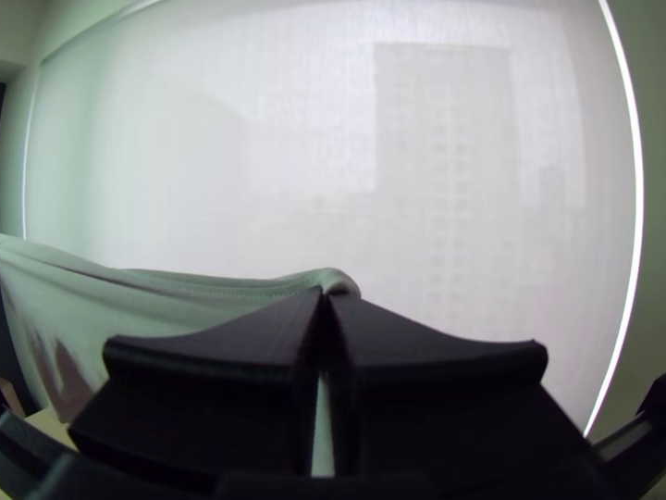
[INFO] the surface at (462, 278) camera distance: 53.1 cm
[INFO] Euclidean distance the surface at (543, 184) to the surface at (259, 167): 53.0 cm
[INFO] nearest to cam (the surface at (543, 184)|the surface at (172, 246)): the surface at (543, 184)
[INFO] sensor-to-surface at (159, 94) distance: 56.0 cm
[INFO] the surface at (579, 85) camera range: 43.0 cm
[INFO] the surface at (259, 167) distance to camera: 55.8 cm
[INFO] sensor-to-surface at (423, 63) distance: 48.2 cm
